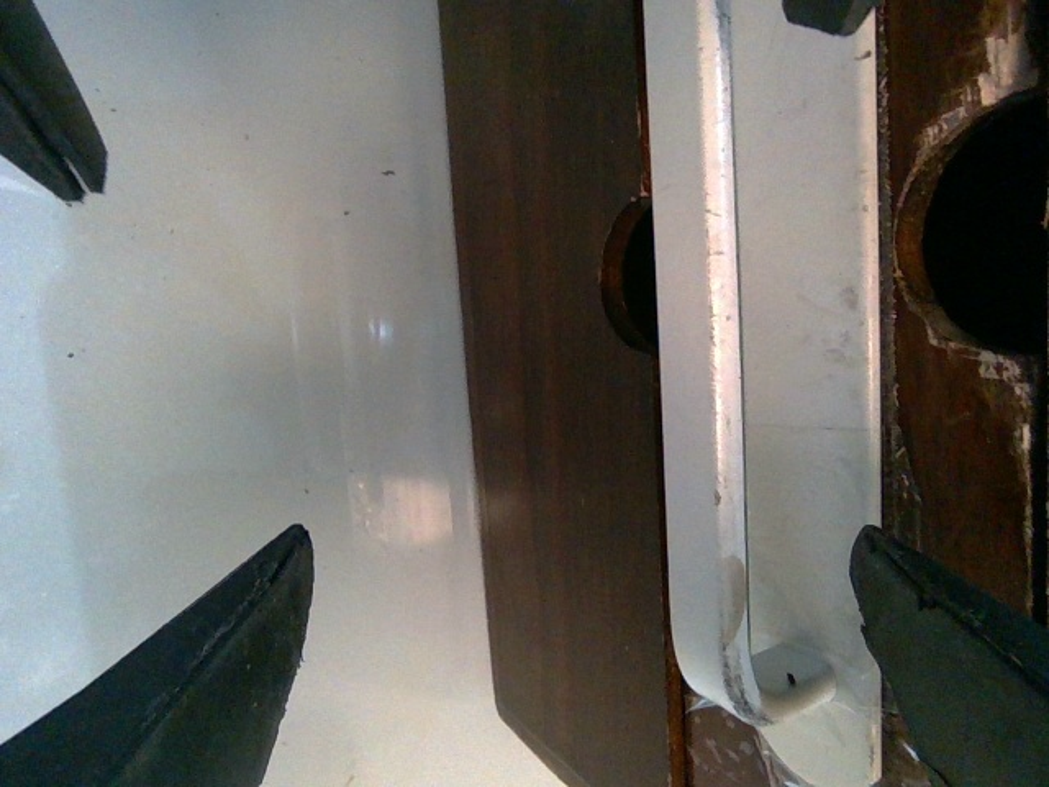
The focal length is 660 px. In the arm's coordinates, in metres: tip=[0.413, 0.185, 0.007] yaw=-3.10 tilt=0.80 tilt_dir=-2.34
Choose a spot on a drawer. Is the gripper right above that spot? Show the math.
Drawer: pixel (803, 328)
Where the gripper would land: (273, 459)
Offset right in the image ~ 0.045 m
Offset up in the image ~ 0.036 m
Image right, in the arm's axes = (cos(yaw), sin(yaw)) = (cos(-3.10), sin(-3.10)) = (-0.999, -0.042)
Image up, in the arm's axes = (-sin(yaw), cos(yaw)) = (0.042, -0.999)
Move = offset right * image right + offset up * image up = 0.045 * (-0.999, -0.042) + 0.036 * (0.042, -0.999) = (-0.043, -0.038) m
Goal = tip + move = (0.413, 0.185) + (-0.043, -0.038) = (0.370, 0.147) m
Length of the move = sqrt((-0.043)**2 + (-0.038)**2) = 0.057 m
Lined up (within 0.02 m)? 0.057 >= 0.02, so no
